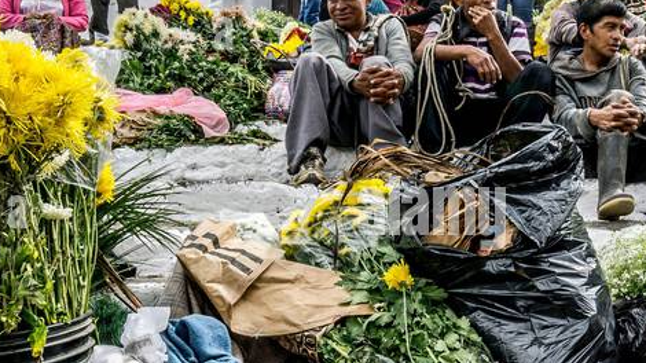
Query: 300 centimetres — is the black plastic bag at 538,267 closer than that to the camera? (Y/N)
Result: Y
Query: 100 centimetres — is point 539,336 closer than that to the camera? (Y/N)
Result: N
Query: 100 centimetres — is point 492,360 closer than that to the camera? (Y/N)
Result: N
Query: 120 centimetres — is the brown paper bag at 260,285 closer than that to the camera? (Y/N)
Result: N
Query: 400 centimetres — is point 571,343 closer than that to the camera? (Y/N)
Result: Y
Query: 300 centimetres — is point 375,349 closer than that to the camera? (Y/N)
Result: Y
